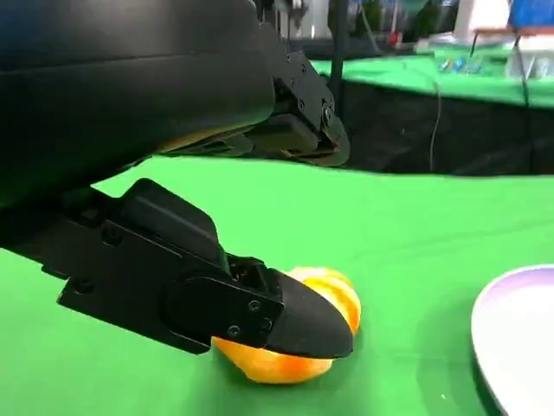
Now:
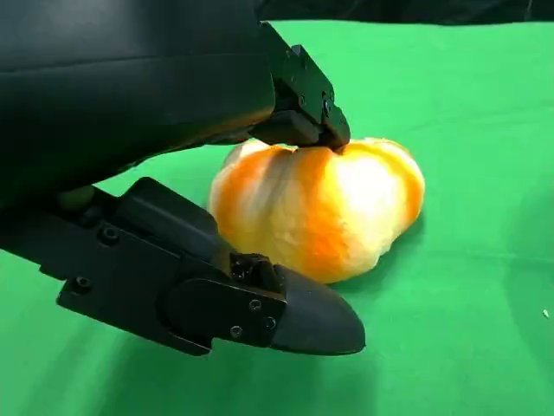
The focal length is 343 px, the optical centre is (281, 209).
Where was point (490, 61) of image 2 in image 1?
[402, 204]
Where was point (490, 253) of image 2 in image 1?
[407, 355]
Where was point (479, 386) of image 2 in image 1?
out of view
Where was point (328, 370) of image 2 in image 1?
out of view
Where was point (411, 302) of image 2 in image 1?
[356, 395]
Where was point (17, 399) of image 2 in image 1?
out of view
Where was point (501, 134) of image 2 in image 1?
[412, 263]
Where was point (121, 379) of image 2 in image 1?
out of view
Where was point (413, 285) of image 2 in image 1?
[356, 382]
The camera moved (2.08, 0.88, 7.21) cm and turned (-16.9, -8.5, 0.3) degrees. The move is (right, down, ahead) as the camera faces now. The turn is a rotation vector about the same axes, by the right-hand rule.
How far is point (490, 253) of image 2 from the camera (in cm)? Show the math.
Match in image 1: (407, 355)
Lens distortion: small
Without the rotation = (407, 355) rotated by (16.9, 8.5, -0.3) degrees = (457, 251)
Parallax in x = 457 - 490 = -33 px
Pixels from centre = 457 - 281 = 176 px
Depth = (focal length * move right - pixels from centre * move ahead) / parallax = (343 * 2.08 - 176 * 7.21) / (-33) = (713.44 - 1268.96) / (-33) = -555.52 / (-33) = 16.8 cm
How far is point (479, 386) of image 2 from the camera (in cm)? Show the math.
Match in image 1: out of view, so can't triangulate
Depth: about 12.1 cm
